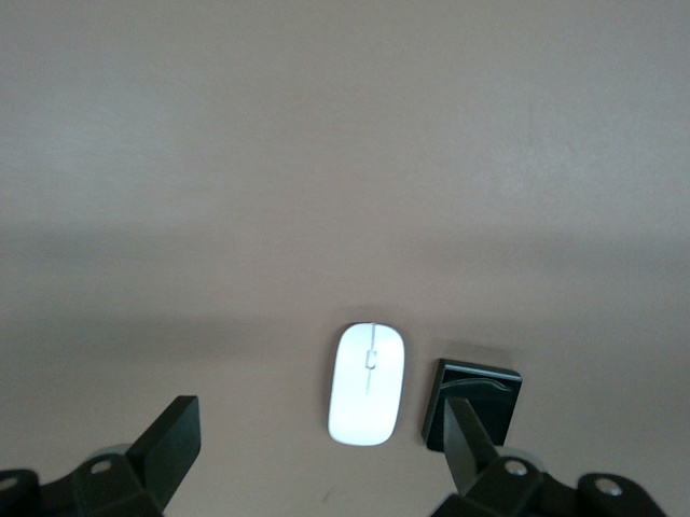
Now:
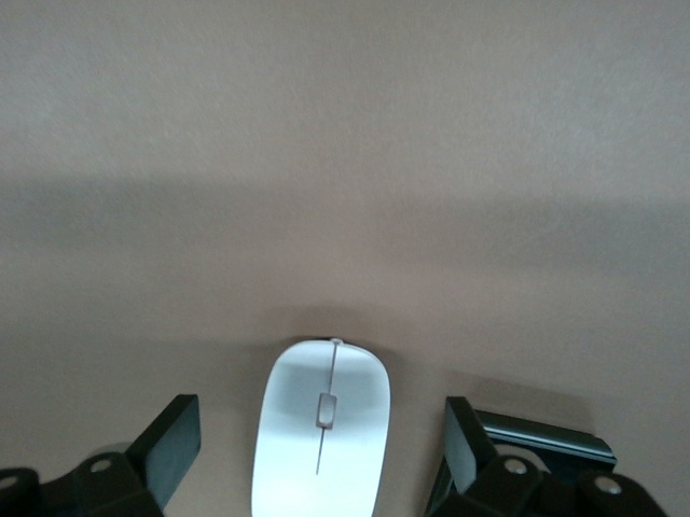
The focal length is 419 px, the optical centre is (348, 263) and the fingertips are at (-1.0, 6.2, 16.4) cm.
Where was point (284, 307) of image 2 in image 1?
[343, 307]
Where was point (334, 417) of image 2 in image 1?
[376, 362]
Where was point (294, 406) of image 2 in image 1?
[354, 358]
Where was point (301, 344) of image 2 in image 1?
[354, 326]
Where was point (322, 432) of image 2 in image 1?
[369, 371]
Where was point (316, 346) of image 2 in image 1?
[363, 326]
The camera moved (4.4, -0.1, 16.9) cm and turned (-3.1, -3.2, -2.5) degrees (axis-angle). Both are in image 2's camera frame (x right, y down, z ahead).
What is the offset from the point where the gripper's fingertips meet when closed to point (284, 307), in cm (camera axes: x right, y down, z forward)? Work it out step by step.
Match in image 1: (343, 307)
Lens distortion: small
Without the rotation = (343, 307) rotated by (3.1, 3.2, 2.5) degrees = (365, 284)
Parallax in x = 365 - 284 = 81 px
Pixels from centre = 365 - 348 = 17 px
Depth = (focal length × move right - pixels from centre × move ahead) / parallax = (419 × 4.4 - 17 × 16.9) / 81 = (1843.6 - 287.3) / 81 = 1556.3 / 81 = 19.2 cm
Right of the camera = (x - centre x) × depth / focal length = (284 - 348) × 19.2 / 419 = -2.9 cm
Down from the camera = (y - centre y) × depth / focal length = (307 - 263) × 19.2 / 419 = 2.0 cm
From the fingertips = (right, down, depth) - fingertips = (-2.9, 2.0, 19.2) - (-1.0, 6.2, 16.4) = (-1.9, -4.2, 2.8) cm
Between the fingers? no
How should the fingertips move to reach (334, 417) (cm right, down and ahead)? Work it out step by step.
Match in image 1: (376, 362)
Lens distortion: small
Without the rotation = (376, 362) rotated by (3.1, 3.2, 2.5) degrees = (395, 340)
Parallax in y = 340 - 417 = -77 px
Pixels from centre = 340 - 263 = 77 px
Depth = (focal length × move down - pixels from centre × move ahead) / parallax = (419 × (-0.1) - 77 × 16.9) / (-77) = (-41.9 - 1301.3) / (-77) = -1343.2 / (-77) = 17.4 cm
Right of the camera = (x - centre x) × depth / focal length = (334 - 348) × 17.4 / 419 = -0.6 cm
Down from the camera = (y - centre y) × depth / focal length = (417 - 263) × 17.4 / 419 = 6.4 cm
From the fingertips = (right, down, depth) - fingertips = (-0.6, 6.4, 17.4) - (-1.0, 6.2, 16.4) = (0.4, 0.2, 1.0) cm
Between the fingers? maybe
